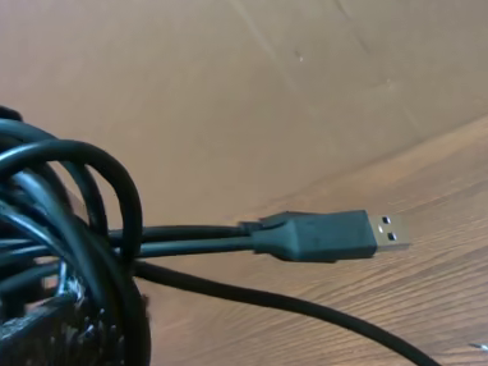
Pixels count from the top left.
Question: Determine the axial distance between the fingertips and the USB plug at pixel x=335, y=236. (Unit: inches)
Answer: 1.1 inches.

